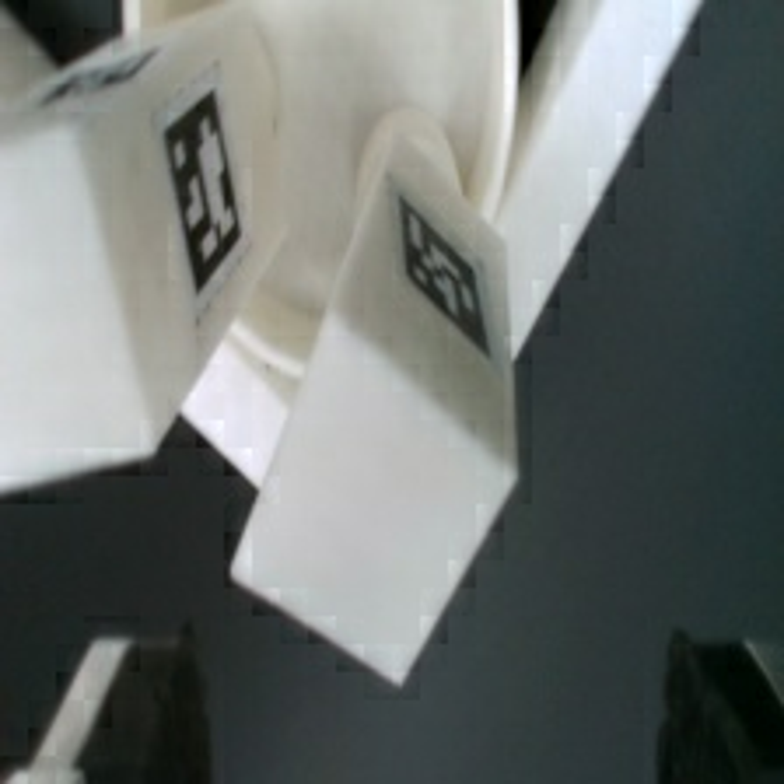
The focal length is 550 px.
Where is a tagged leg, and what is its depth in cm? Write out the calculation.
Pixel: (369, 474)
Endpoints: (310, 368), (514, 433)
Size in the image = sqrt((514 - 310)**2 + (433 - 368)**2) = 214 px
Actual size ~ 3.6 cm
Depth = focal length * actual size / size in the image = 550 * 3.6 / 214 = 9.3 cm
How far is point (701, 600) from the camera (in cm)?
23.2
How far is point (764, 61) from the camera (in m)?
0.17
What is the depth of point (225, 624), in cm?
22.9
